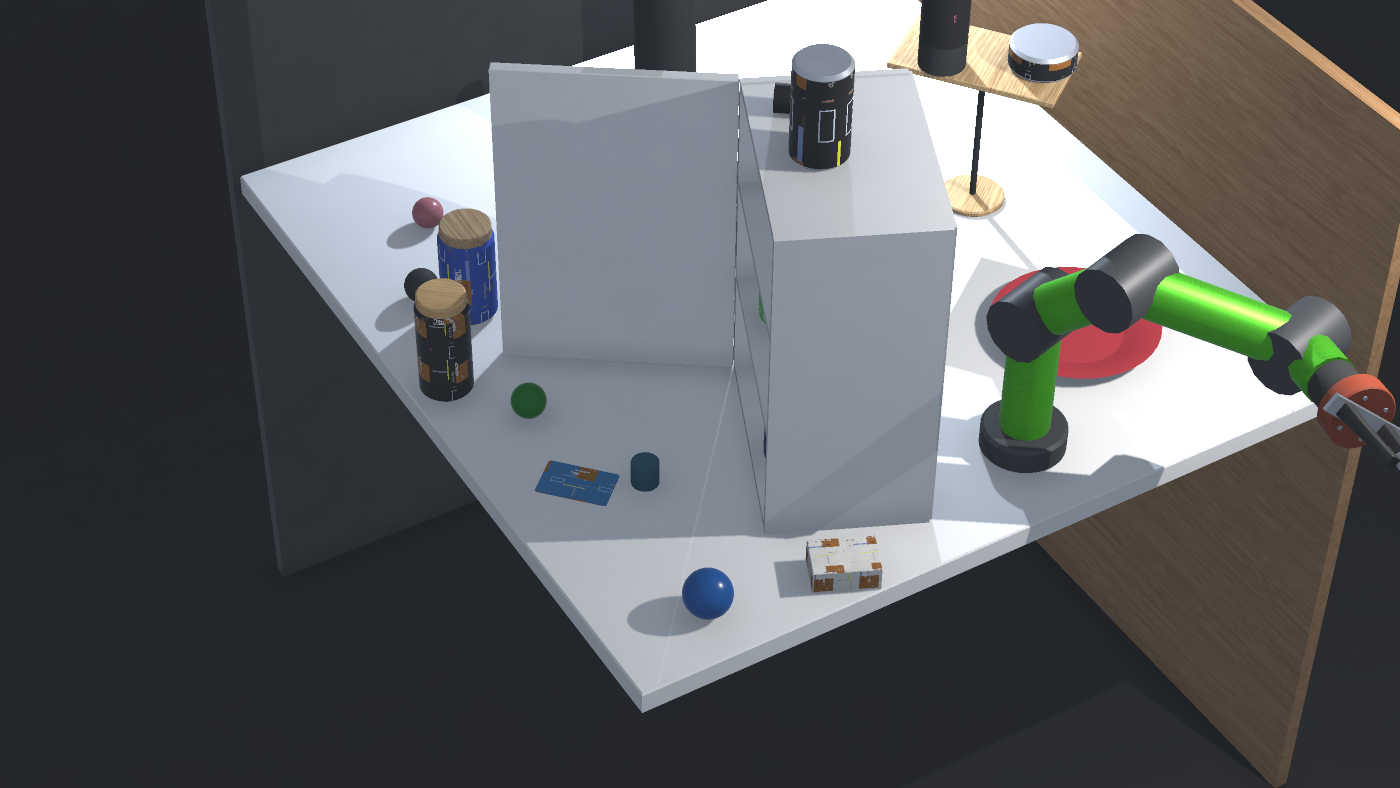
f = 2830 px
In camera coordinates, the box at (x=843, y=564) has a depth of 3.11 metres.
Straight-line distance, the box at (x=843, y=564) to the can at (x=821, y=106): 0.52 metres.
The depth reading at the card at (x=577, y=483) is 3.24 metres.
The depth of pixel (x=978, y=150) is 3.59 metres.
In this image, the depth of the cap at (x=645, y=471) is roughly 3.21 metres.
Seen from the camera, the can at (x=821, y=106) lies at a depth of 2.93 metres.
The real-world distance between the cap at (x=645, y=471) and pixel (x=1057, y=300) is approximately 0.51 metres.
